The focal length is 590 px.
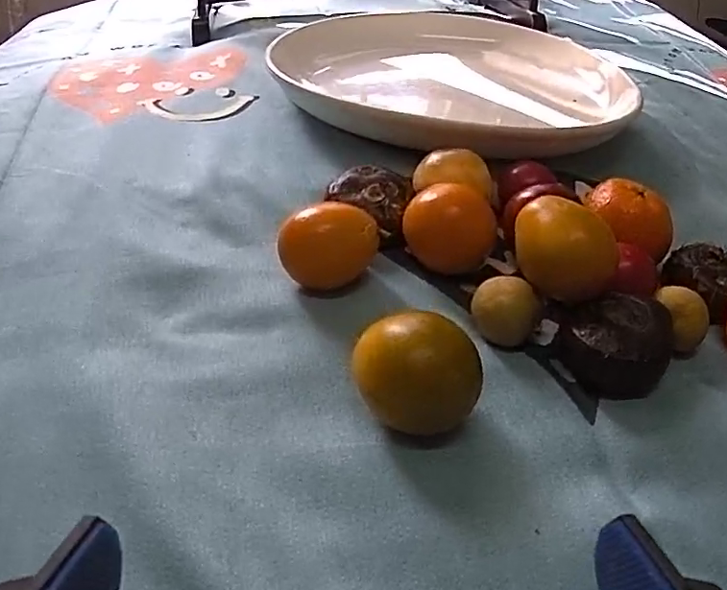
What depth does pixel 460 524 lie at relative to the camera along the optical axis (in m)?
0.16

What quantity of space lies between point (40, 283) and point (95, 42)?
1.299 ft

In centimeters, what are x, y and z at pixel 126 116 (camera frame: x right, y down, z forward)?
(-15.5, -12.1, 35.7)

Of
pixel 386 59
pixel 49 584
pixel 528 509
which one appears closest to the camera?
pixel 49 584

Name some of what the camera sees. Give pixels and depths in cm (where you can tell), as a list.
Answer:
- white plate [597, 112]
- greenish-yellow fruit [417, 371]: 16.9 cm
- tablecloth [69, 338]: 21.1 cm

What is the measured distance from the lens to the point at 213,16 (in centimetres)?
58.1

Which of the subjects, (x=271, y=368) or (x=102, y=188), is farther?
(x=102, y=188)

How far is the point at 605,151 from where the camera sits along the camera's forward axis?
351 mm

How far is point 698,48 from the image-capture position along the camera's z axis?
1.838 feet

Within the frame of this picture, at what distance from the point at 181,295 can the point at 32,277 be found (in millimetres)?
77

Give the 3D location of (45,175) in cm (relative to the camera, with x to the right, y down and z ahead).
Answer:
(-18.0, -7.2, 29.8)

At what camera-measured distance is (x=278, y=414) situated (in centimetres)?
18.8

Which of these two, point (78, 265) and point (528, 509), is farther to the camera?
point (78, 265)

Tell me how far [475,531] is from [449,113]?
0.28 metres

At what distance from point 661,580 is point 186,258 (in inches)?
8.65

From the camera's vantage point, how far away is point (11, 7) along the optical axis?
0.90 m

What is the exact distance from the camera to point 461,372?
6.81 inches

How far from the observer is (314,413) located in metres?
0.19
